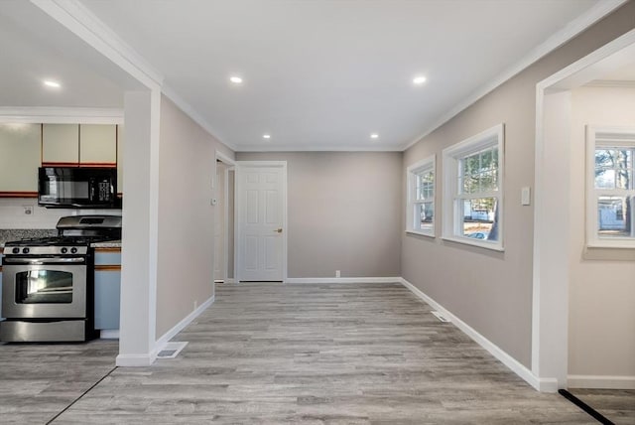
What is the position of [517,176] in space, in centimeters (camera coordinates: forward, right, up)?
(244, 167, 30)

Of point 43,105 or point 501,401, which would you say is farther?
point 43,105

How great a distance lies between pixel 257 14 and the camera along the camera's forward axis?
5.85ft

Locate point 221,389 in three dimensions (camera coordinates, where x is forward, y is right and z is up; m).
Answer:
(2.16, -0.71, -1.31)

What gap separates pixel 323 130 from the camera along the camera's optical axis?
4.38 m

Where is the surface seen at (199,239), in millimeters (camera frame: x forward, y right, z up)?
(3828, -1546, -359)

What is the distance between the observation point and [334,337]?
308 centimetres

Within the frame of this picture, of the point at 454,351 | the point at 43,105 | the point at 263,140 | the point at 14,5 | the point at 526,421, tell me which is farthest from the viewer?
the point at 263,140

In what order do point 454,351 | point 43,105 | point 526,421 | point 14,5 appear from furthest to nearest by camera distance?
point 43,105 → point 454,351 → point 526,421 → point 14,5

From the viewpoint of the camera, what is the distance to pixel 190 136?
3492mm

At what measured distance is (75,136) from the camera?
135 inches

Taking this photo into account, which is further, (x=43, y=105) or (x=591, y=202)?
(x=43, y=105)

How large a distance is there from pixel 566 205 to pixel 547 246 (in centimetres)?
33

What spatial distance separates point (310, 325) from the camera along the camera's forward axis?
11.2 ft

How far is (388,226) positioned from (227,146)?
3265mm

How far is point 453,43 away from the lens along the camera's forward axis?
209cm

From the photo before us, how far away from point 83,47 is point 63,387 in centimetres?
243

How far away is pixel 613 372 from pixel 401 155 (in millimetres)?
4085

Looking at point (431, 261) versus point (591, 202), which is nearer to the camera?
point (591, 202)

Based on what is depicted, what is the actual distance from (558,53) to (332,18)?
1608 mm

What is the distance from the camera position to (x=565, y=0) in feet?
5.43

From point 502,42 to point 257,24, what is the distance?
1.72 m

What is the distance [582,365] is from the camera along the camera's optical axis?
7.41 feet
